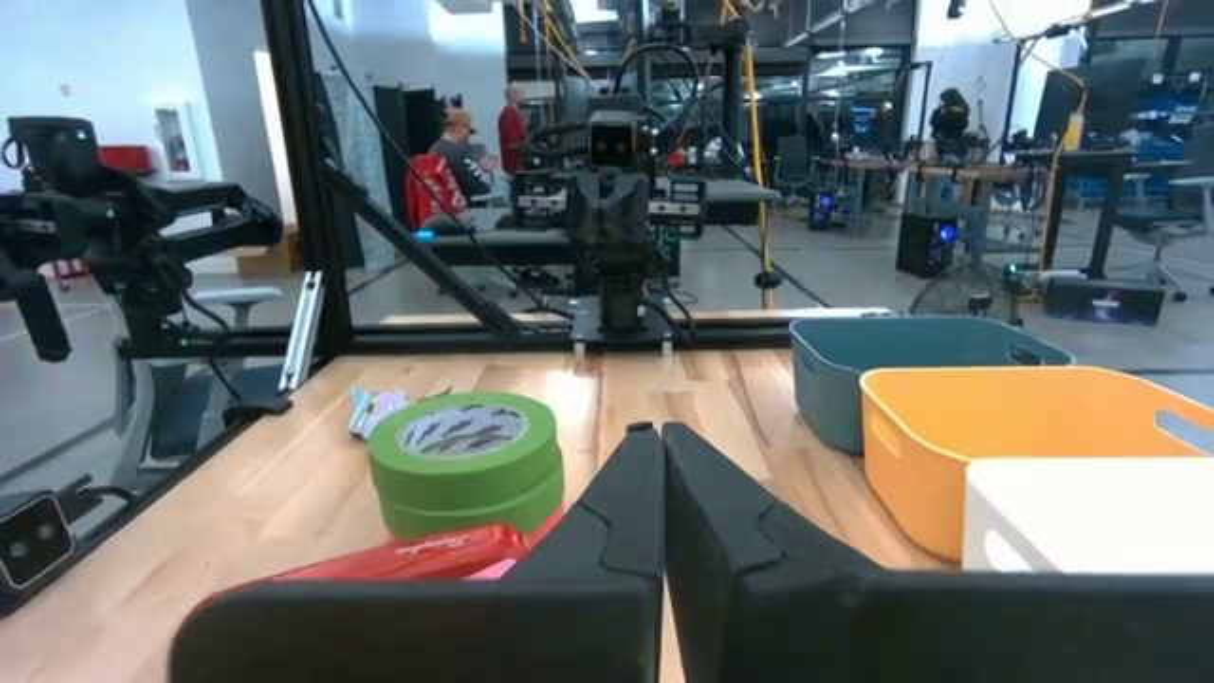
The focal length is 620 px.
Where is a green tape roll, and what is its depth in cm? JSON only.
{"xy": [465, 452], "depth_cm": 37.2}
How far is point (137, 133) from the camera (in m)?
4.402
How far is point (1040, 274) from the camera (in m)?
3.650
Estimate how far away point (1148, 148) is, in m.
3.973
